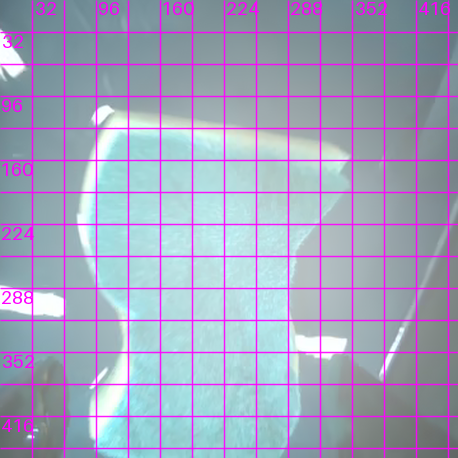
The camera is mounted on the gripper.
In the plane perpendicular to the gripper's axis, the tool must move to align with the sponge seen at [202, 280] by 0.003 meters right and 0.008 meters up.
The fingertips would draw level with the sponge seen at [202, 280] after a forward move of 0.027 meters.
